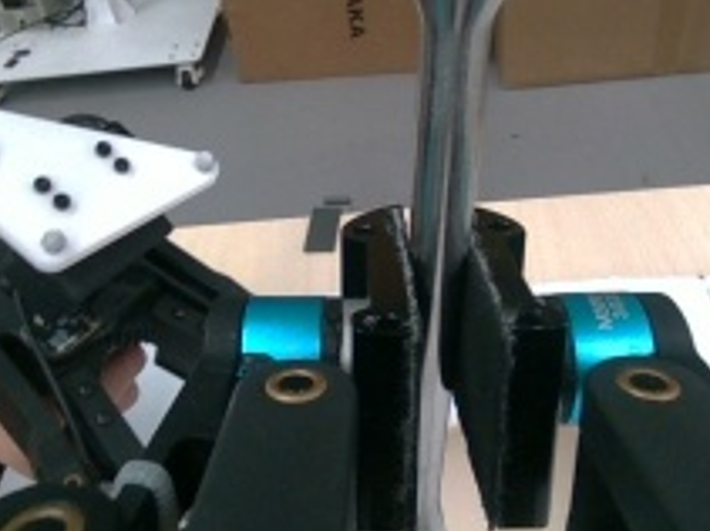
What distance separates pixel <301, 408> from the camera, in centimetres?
6.7 centimetres

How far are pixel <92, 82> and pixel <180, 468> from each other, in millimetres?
2090 millimetres

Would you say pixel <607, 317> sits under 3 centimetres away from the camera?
no

